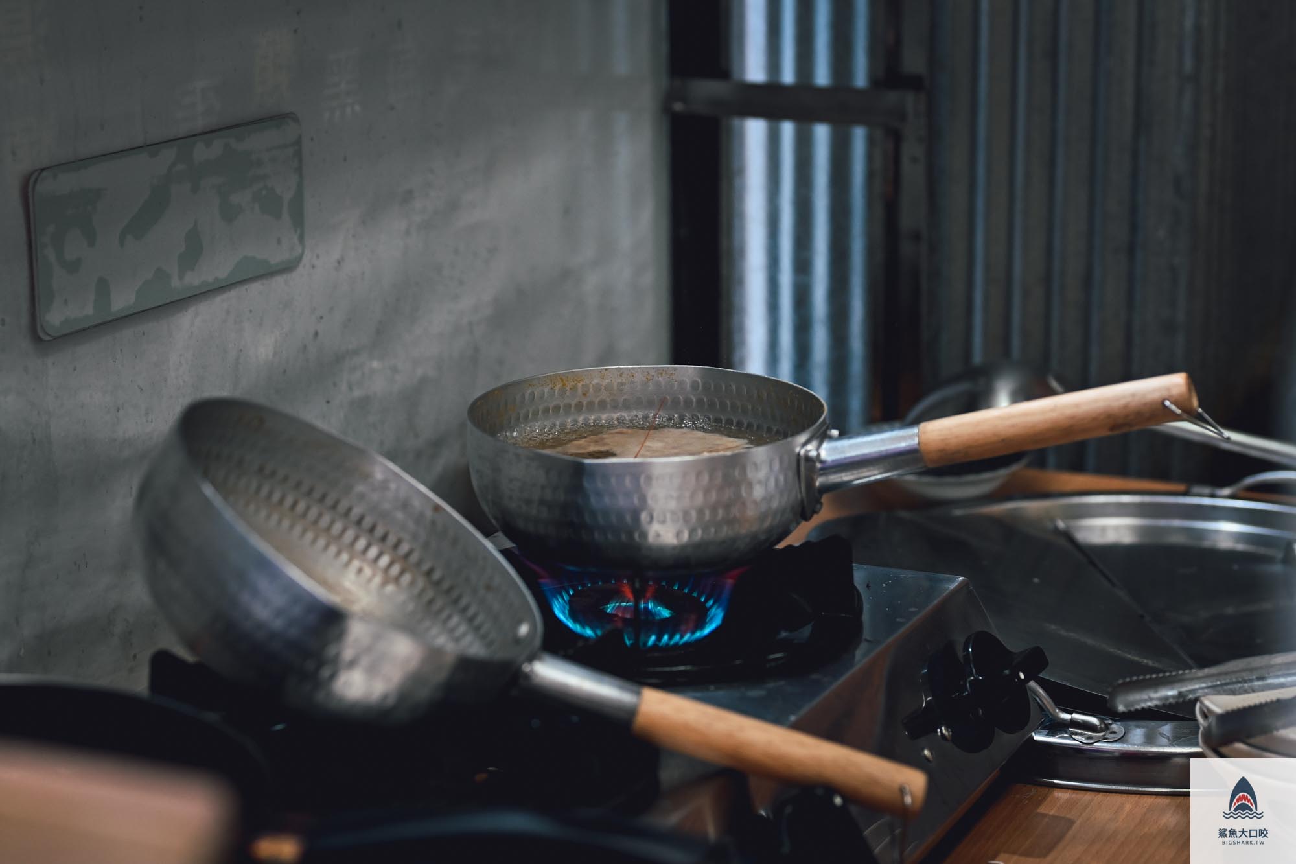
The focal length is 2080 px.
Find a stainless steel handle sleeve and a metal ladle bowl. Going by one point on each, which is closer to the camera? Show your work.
Stainless steel handle sleeve: pixel (580, 686), depth ≈ 95.3 cm
Metal ladle bowl: pixel (974, 400), depth ≈ 154.3 cm
Depths: 95.3 < 154.3
Closer to the camera: stainless steel handle sleeve
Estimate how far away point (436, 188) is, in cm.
141.8
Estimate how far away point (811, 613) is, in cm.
108.8
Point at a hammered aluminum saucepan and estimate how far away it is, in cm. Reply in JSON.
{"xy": [394, 601], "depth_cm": 101.8}
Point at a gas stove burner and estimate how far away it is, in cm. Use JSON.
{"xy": [701, 615], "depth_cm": 109.6}
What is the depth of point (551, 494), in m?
1.056
